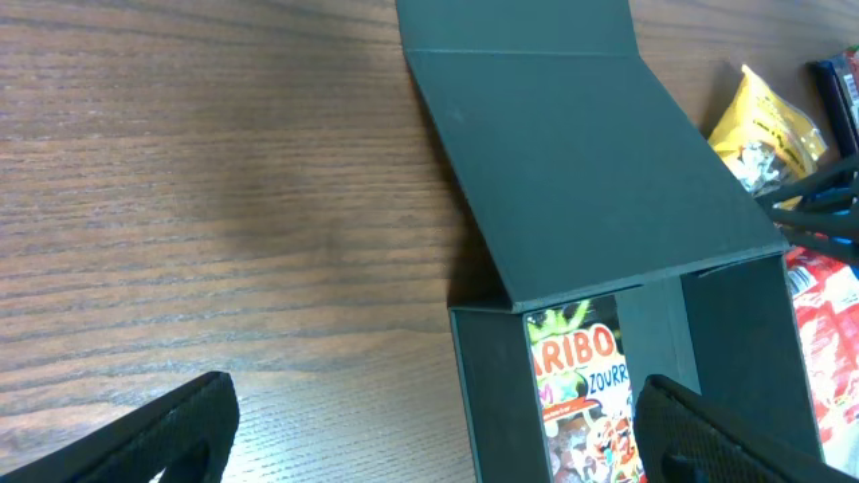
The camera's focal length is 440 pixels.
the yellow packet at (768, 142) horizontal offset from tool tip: right 27 cm
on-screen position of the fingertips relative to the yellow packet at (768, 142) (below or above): below
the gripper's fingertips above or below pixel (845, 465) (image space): above
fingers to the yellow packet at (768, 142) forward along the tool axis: 28 cm
